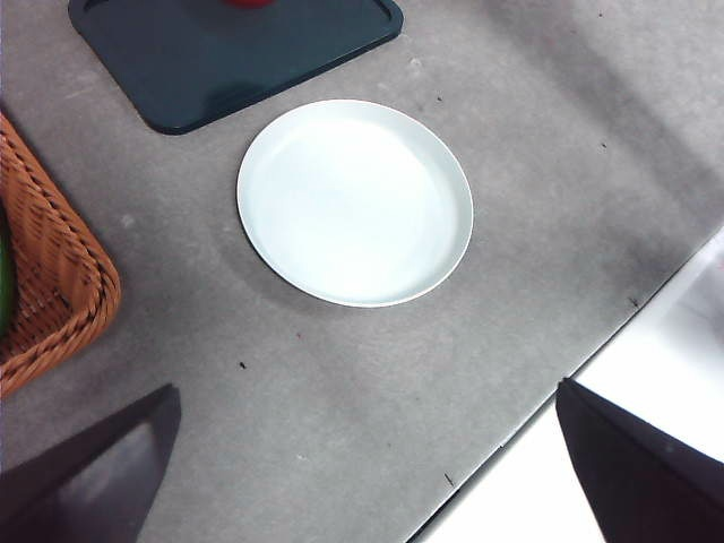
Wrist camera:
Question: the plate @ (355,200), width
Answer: About 0.189 m

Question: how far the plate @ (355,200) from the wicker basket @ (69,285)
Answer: About 0.212 m

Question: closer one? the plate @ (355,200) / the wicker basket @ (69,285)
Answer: The wicker basket

